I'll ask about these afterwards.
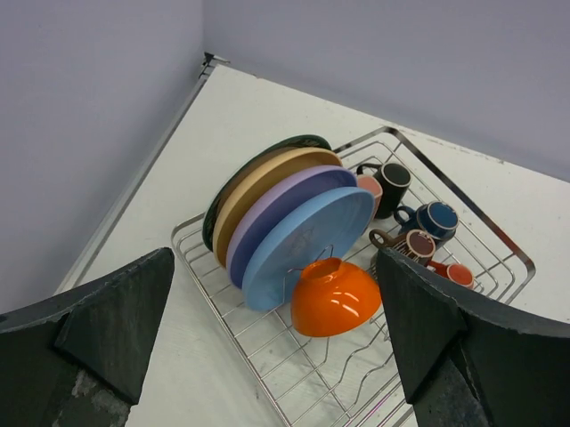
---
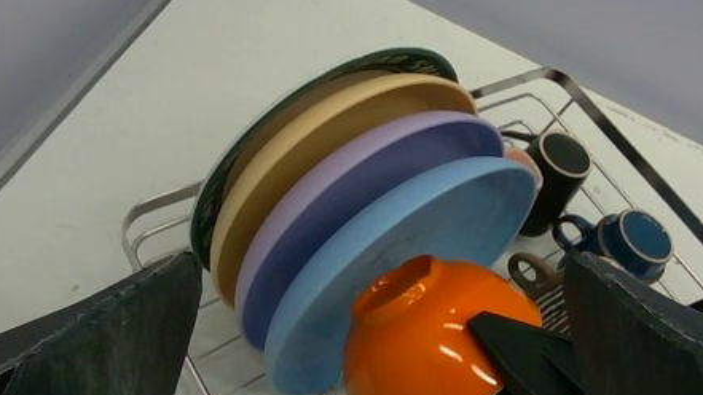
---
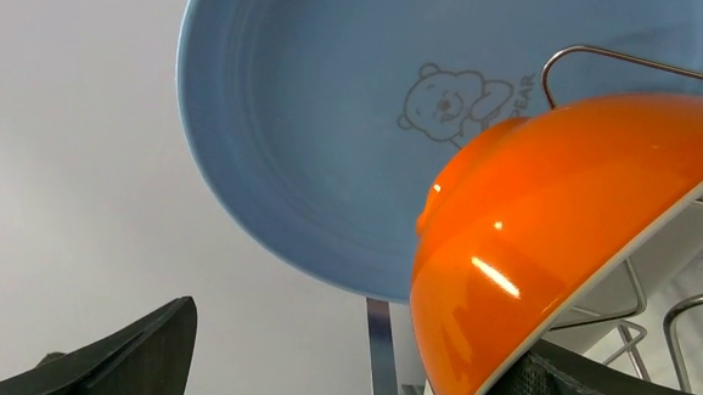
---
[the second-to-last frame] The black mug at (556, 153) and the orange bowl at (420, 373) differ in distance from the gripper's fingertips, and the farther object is the black mug.
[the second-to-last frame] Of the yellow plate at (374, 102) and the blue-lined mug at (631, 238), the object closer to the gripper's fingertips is the yellow plate.
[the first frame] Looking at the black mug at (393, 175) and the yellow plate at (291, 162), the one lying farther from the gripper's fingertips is the black mug.
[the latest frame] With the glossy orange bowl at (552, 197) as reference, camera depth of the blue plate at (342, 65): farther.
